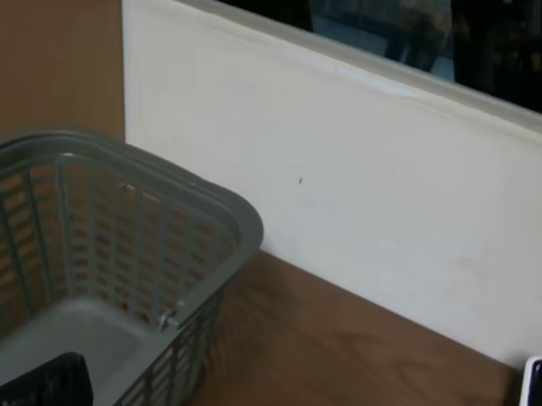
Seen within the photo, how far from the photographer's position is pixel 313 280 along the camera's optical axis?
0.804 meters

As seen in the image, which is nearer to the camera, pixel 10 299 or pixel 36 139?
pixel 36 139

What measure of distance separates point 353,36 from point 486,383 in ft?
1.820

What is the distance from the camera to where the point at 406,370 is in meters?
0.679

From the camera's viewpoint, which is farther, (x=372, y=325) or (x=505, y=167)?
(x=372, y=325)

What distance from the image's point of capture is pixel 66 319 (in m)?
0.657

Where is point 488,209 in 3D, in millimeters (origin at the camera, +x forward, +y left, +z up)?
(612, -297, -9)

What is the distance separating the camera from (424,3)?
58.8 centimetres

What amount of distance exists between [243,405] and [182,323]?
292mm

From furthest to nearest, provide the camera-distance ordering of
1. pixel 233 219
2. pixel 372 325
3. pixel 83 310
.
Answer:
pixel 372 325, pixel 83 310, pixel 233 219

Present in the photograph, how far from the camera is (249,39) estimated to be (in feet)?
2.188

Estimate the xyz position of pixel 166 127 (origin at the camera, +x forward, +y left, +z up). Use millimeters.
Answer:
(821, 177, 129)

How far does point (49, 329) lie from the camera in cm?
63.9

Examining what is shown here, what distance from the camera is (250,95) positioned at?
0.709 metres

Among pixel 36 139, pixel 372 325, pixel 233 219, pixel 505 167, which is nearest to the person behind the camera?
pixel 233 219

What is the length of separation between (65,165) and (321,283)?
44.5 cm

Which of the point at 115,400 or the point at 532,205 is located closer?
the point at 115,400

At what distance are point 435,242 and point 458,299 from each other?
108mm

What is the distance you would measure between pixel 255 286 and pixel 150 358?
0.437 metres

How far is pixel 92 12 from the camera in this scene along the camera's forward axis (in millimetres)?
695

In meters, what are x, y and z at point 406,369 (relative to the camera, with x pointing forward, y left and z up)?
(0.679, -0.206, -0.252)

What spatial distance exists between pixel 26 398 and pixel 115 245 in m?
0.543

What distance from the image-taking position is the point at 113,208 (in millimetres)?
567
